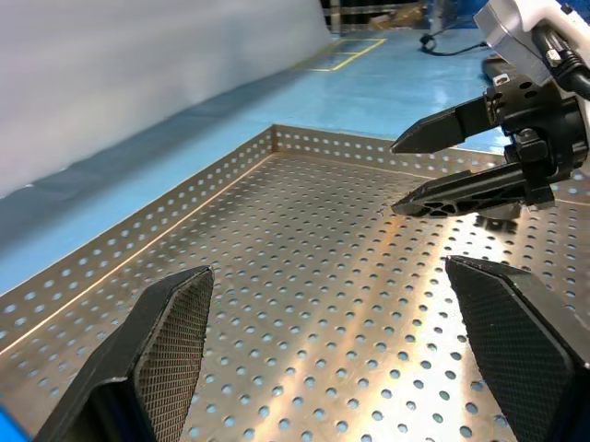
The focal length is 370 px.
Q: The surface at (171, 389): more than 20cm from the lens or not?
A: No.
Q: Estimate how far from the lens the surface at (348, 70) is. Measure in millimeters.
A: 830mm.
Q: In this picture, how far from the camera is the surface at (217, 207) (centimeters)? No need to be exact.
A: 39cm.
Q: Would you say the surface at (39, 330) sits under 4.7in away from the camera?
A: No.
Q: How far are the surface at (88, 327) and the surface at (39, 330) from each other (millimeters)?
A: 40mm.
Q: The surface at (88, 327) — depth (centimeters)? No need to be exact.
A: 27cm.
